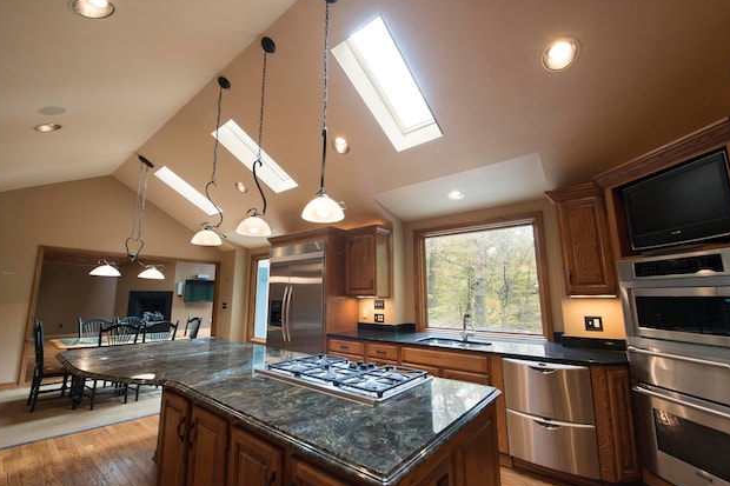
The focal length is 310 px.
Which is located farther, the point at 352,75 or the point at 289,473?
the point at 352,75

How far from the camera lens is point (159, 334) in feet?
17.1

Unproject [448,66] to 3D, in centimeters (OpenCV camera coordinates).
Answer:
(58, -124, 221)

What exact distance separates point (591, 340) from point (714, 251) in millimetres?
1205

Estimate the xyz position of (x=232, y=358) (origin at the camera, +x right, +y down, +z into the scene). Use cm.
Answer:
(-95, 83, 223)

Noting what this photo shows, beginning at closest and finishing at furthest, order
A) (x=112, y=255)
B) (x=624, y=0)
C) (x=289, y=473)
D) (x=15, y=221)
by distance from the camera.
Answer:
(x=289, y=473)
(x=624, y=0)
(x=15, y=221)
(x=112, y=255)

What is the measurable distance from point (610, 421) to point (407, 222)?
9.00 feet

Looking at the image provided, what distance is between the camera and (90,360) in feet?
7.02

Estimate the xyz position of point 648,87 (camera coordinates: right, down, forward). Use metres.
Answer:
(1.81, -0.99, 2.00)

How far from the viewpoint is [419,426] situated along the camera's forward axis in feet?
3.53

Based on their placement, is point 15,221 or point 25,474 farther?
point 15,221

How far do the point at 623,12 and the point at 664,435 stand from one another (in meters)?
2.51

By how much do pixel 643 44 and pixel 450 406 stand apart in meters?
2.29

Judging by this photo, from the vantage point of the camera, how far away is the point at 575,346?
2.74 meters

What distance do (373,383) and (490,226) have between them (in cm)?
260

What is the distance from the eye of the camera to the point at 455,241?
3850mm

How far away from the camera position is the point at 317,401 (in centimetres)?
132

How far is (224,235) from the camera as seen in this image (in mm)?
6021

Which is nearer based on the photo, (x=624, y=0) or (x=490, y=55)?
(x=624, y=0)

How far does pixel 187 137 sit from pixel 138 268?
276 inches

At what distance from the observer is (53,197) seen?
499 centimetres

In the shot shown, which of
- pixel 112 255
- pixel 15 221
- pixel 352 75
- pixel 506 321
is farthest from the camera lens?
pixel 112 255

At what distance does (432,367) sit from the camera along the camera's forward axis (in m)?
2.87
